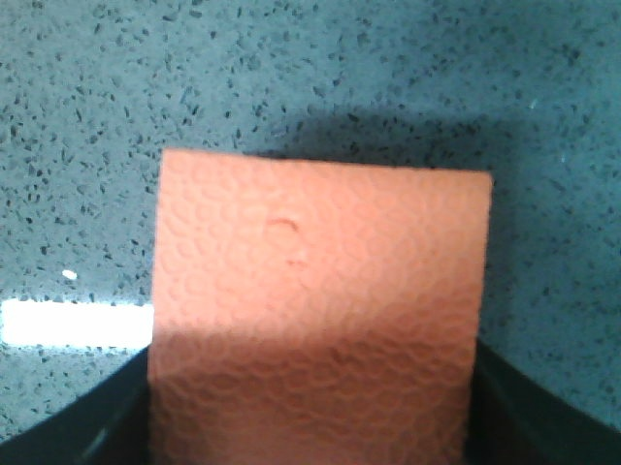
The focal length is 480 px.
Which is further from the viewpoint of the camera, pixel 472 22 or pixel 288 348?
pixel 472 22

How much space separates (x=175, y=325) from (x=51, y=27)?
11.6 centimetres

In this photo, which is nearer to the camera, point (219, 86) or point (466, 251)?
point (466, 251)

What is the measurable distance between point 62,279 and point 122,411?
9.3cm

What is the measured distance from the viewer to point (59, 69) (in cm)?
14.9

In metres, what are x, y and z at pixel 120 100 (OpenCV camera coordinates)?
(-0.058, -0.038, 0.149)

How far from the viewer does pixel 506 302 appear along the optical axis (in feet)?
0.492

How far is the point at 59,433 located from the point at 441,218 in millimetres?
68

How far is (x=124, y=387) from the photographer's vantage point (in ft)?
0.264

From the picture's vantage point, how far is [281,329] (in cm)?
8.3

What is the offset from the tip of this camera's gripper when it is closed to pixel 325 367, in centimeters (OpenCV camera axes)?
(0.0, -0.7, -3.4)

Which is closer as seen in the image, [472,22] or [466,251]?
[466,251]

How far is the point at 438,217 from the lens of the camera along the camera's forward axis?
0.276ft

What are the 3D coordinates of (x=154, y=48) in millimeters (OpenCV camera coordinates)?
(-47, -53, 149)

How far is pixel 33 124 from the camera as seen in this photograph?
150 millimetres

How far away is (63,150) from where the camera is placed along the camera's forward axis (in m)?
0.150

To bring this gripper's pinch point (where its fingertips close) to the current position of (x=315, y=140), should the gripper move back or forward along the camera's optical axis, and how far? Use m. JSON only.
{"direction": "forward", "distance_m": 0.032}

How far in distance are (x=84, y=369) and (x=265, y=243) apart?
0.103m

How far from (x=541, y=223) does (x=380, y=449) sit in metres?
0.097

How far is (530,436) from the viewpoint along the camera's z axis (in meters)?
0.065

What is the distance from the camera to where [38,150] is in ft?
0.492

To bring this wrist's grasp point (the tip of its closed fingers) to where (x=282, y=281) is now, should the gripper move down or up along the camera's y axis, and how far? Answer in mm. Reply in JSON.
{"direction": "up", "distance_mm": 21}

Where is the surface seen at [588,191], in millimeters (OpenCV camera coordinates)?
(86, -9, 148)

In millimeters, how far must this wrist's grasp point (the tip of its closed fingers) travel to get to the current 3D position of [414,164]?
67
